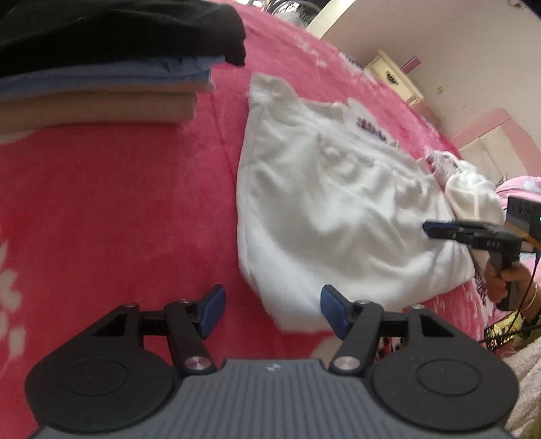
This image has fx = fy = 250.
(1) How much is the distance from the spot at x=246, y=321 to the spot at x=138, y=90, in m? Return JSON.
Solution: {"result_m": 0.179}
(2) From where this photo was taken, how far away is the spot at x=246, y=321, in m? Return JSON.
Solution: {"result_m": 0.166}
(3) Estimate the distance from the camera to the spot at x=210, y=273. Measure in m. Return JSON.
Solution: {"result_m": 0.166}
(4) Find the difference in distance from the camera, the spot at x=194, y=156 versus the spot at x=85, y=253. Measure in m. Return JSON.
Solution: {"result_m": 0.075}
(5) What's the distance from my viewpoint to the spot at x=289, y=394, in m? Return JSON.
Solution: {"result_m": 0.052}
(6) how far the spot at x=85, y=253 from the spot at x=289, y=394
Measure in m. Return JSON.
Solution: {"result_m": 0.138}
